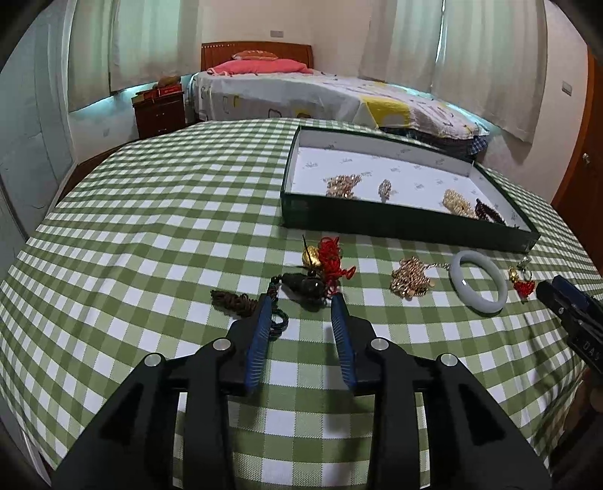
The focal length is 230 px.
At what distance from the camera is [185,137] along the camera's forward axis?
39.2 cm

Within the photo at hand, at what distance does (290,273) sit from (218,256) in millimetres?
59

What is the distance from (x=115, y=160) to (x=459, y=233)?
0.553 metres

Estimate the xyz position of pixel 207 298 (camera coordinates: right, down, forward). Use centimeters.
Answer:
(-6.4, 3.7, 14.5)

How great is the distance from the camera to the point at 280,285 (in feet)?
0.520

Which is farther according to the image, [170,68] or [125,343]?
[170,68]

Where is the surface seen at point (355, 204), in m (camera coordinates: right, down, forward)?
(0.043, -0.031, 0.179)

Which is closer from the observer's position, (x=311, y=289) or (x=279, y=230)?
(x=311, y=289)

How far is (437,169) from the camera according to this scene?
0.351 metres

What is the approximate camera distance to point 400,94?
1011mm

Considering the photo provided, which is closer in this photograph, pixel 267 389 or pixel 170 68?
pixel 267 389

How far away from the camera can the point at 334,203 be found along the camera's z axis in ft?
0.590

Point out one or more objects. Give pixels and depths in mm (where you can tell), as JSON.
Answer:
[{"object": "brown tassel", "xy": [233, 302], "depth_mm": 140}, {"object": "gold charm", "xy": [311, 256], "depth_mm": 170}, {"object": "gold chain", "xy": [409, 279]}, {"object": "dark pendant", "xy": [306, 287], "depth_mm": 145}]

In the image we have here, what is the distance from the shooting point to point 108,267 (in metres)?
0.149

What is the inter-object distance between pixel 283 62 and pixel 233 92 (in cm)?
117.0

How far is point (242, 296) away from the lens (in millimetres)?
145

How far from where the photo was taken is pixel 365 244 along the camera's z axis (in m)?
0.194

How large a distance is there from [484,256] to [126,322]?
313mm
